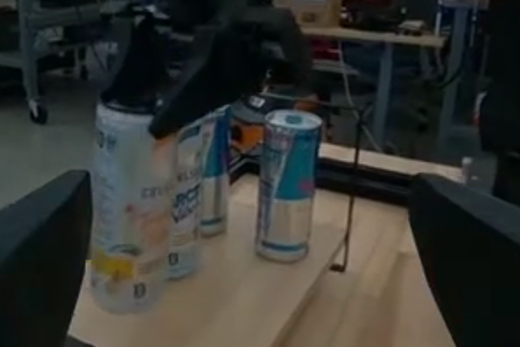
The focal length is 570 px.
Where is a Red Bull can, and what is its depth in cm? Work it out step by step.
Pixel: (290, 140)
Edges: (279, 260), (295, 110)
Apparent span = sqrt((295 - 279)^2 + (260 - 110)^2) = 151 px
True span: about 14.3 cm
Depth = focal length * true span / apparent span = 570 * 14.3 / 151 = 54.0 cm
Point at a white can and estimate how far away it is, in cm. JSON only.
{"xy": [135, 159], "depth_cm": 38.1}
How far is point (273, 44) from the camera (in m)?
0.361
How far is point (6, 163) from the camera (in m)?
3.034
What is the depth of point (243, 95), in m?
0.383
